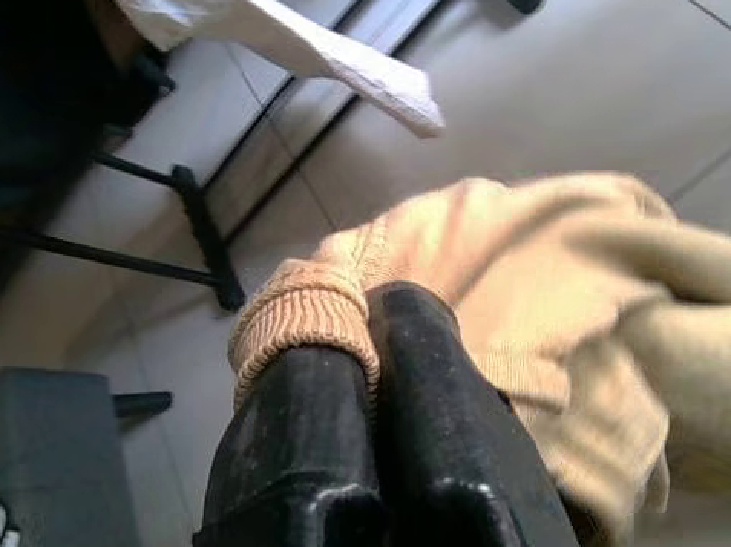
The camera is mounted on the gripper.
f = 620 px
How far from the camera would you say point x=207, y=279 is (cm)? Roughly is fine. Looks like 107cm.
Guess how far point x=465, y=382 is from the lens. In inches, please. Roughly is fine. 3in.
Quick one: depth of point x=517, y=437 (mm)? I'd estimate 64mm.
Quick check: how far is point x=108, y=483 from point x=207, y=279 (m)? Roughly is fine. approx 0.37m
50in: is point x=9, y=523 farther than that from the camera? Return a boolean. False
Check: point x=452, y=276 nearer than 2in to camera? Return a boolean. False
